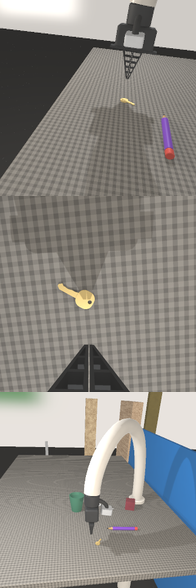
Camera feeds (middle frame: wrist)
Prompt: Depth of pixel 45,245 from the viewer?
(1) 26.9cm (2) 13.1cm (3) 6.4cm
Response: (2) 13.1cm

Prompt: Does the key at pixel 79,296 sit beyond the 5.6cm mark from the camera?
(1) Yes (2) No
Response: (1) Yes

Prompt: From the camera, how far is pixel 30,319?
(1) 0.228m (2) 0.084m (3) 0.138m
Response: (3) 0.138m

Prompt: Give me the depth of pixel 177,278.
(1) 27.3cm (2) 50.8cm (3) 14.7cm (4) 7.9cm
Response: (3) 14.7cm

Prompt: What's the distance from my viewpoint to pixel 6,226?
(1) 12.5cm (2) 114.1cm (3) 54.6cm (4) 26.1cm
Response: (1) 12.5cm

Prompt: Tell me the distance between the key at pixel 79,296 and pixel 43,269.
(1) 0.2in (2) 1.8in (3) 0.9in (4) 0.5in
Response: (2) 1.8in

